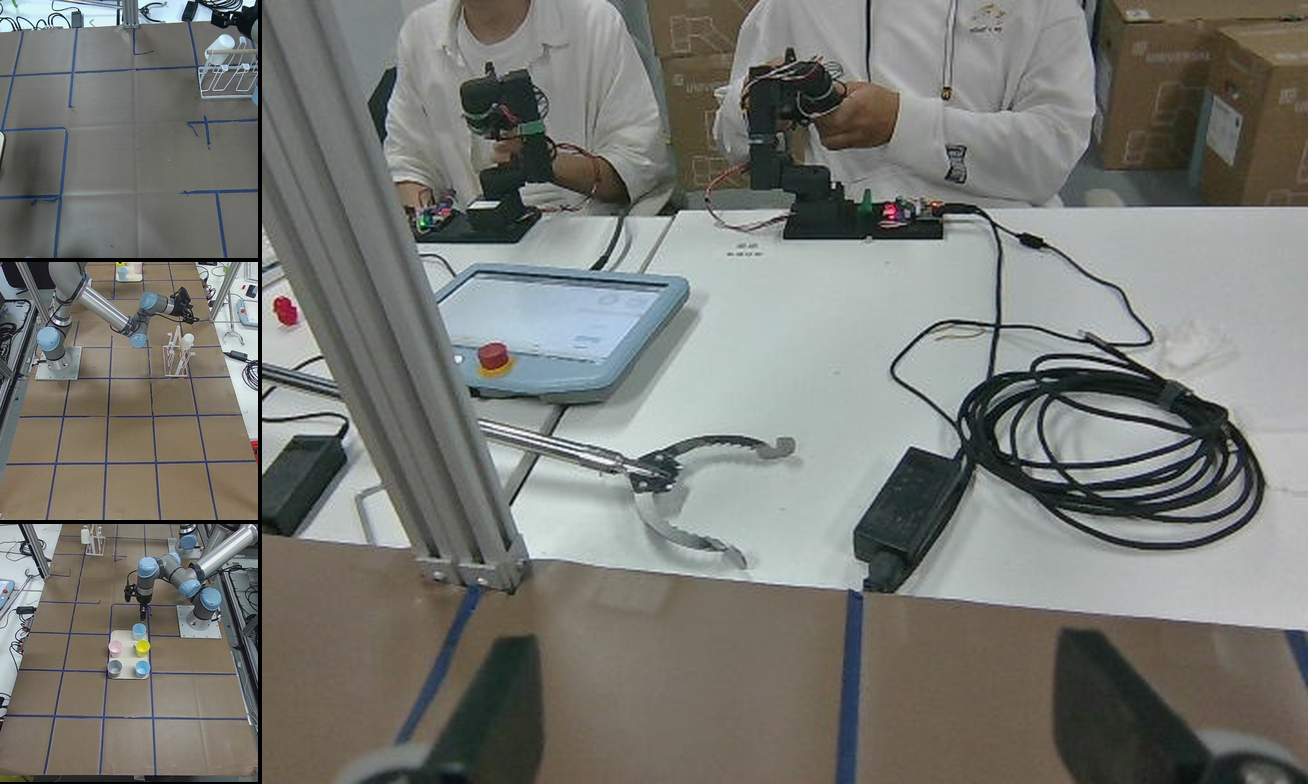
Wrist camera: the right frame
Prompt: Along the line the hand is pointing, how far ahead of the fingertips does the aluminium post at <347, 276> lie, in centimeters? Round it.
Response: about 26 centimeters

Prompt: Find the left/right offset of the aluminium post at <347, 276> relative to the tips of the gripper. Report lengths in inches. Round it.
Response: 8 inches to the left

